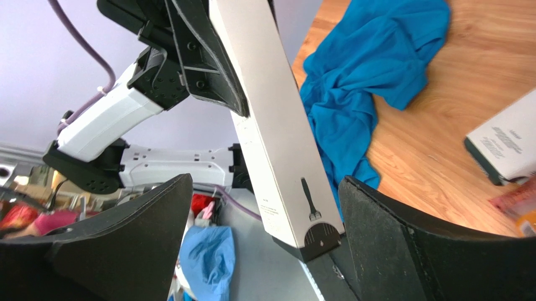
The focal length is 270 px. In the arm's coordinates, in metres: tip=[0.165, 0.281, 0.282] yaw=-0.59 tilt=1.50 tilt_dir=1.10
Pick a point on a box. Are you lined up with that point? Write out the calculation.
Box: pixel (501, 141)
Spot straight below the gripper: (307, 192)
Offset right in the picture ≈ 0.055 m
Offset up in the picture ≈ 0.076 m
Picture right, in the arm's axes = (cos(yaw), sin(yaw)) = (cos(-0.59), sin(-0.59)) = (0.831, -0.556)
Picture up, in the arm's axes = (-sin(yaw), cos(yaw)) = (0.556, 0.831)
Move = offset right × picture right + offset up × picture up = 0.055 × (0.831, -0.556) + 0.076 × (0.556, 0.831) = (0.088, 0.033) m
Goal = tip + move = (0.165, 0.281) + (0.088, 0.033) = (0.253, 0.314) m
Length of the move = √(0.088² + 0.033²) = 0.094 m
Lined up (within 0.02 m)? 0.094 ≥ 0.02, so no
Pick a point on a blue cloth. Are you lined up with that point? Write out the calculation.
Blue cloth: pixel (371, 57)
Spot straight below the gripper: (307, 192)
Offset right in the picture ≈ -0.044 m (measured in the arm's xy plane; from this camera angle, the point appears right of the landing spot)
Offset up in the picture ≈ 0.296 m
Picture right, in the arm's axes = (cos(yaw), sin(yaw)) = (cos(-0.59), sin(-0.59)) = (0.831, -0.556)
Picture up, in the arm's axes = (-sin(yaw), cos(yaw)) = (0.556, 0.831)
Move = offset right × picture right + offset up × picture up = -0.044 × (0.831, -0.556) + 0.296 × (0.556, 0.831) = (0.128, 0.270) m
Goal = tip + move = (0.165, 0.281) + (0.128, 0.270) = (0.293, 0.551) m
Length of the move = √(0.128² + 0.270²) = 0.299 m
Lined up (within 0.02 m)? 0.299 ≥ 0.02, so no
